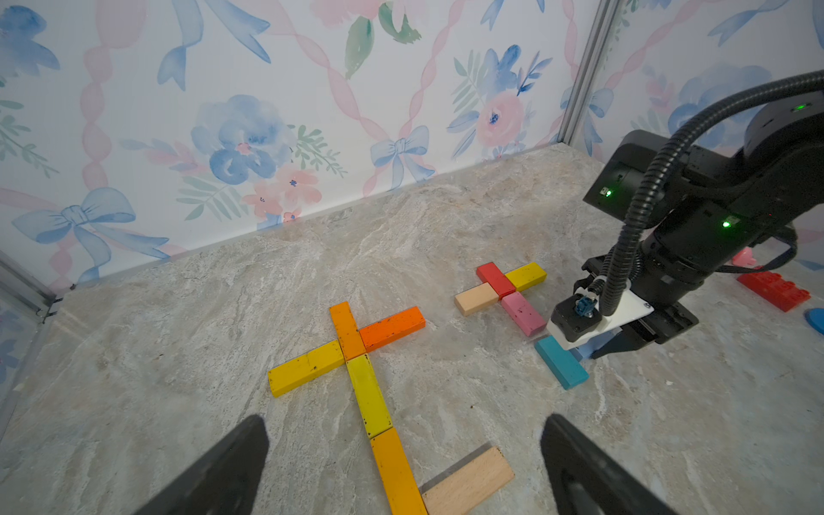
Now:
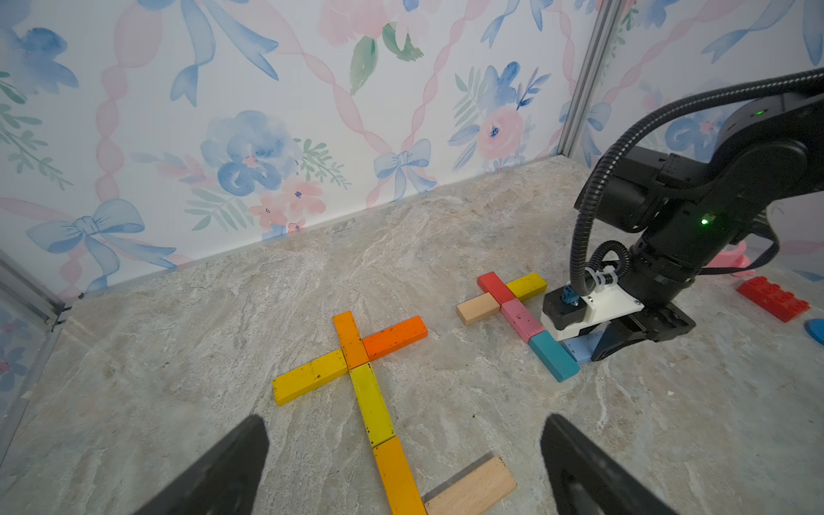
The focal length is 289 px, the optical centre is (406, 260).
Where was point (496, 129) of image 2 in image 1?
[496, 115]
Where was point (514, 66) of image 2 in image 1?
[515, 49]
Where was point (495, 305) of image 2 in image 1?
[493, 296]
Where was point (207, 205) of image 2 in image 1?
[200, 194]
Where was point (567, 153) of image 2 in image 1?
[567, 141]
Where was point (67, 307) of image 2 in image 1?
[58, 298]
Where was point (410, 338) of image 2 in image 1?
[407, 329]
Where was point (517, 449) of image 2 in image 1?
[515, 439]
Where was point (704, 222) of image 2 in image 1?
moved
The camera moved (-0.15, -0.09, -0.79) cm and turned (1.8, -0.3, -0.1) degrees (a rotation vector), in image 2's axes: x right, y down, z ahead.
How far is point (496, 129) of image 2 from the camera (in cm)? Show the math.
Match in image 1: (496, 115)
Lens distortion: small
Corrected for the turn = (496, 115) rotated by (-1.8, 0.3, 0.1) degrees = (497, 126)
Parallax in y = 126 - 129 = -3 px, too small to triangulate
Depth by eye ≈ 71.0 cm
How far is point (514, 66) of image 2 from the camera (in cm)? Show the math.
Match in image 1: (515, 49)
Lens distortion: small, but non-square pixels can throw off triangulation
Depth by eye ≈ 63.8 cm
